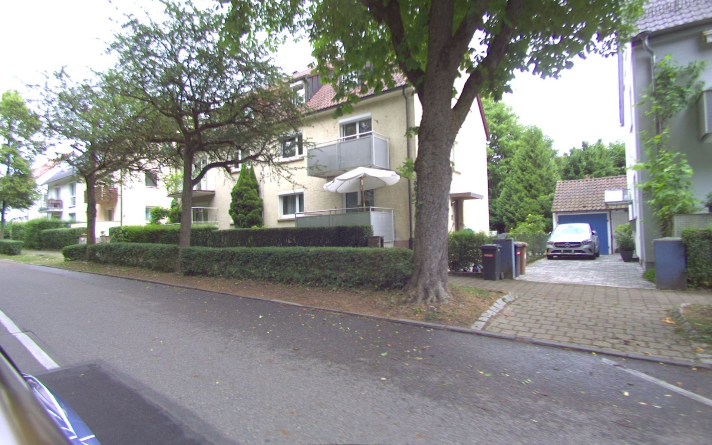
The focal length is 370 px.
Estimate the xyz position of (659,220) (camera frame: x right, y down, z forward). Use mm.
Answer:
(8506, -29, 10169)

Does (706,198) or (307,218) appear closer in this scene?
(706,198)

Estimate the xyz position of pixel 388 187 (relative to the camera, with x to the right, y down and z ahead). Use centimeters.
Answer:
(158, -135, 1543)

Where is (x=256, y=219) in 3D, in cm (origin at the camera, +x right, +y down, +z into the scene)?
(-489, -7, 1919)

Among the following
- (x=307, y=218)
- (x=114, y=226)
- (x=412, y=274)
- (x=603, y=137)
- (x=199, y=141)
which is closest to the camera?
(x=412, y=274)

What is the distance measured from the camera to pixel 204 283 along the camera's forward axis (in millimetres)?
10553

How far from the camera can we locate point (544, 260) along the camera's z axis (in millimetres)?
15745

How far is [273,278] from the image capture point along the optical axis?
9768 mm

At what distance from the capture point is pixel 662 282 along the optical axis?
8.66 metres

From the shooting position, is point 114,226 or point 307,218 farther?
point 114,226

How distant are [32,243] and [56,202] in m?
5.51

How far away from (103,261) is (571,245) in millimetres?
19538

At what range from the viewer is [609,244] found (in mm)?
19057

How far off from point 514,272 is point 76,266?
706 inches

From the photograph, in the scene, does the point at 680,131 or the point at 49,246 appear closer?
the point at 680,131

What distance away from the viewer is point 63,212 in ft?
121

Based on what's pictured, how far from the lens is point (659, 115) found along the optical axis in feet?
33.4

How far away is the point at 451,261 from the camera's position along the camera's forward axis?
6.82 metres

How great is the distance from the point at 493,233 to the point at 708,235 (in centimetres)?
436

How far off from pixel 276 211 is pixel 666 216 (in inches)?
610

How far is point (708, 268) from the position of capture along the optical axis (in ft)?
24.7

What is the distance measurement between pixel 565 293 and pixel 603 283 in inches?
75.6

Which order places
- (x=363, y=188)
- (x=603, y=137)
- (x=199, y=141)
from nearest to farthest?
(x=199, y=141) < (x=363, y=188) < (x=603, y=137)
